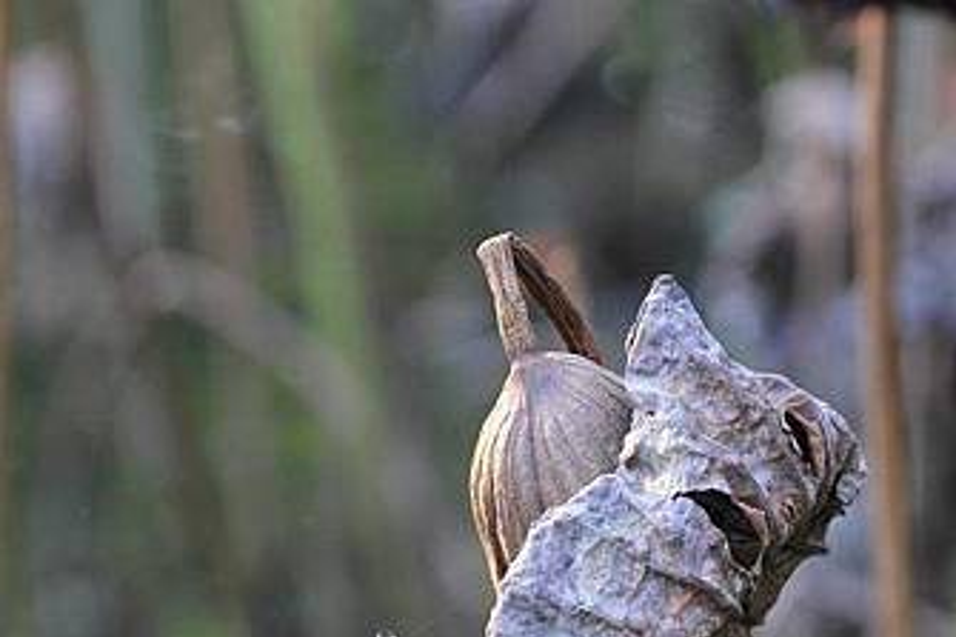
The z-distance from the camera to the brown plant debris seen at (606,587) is 131.0 centimeters.
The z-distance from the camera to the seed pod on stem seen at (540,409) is 132.7 centimeters.
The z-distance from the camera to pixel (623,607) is 131.3 centimeters.
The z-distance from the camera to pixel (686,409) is 132.1 centimeters.
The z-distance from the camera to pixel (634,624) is 131.6 centimeters.
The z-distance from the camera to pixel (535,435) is 132.5 centimeters.
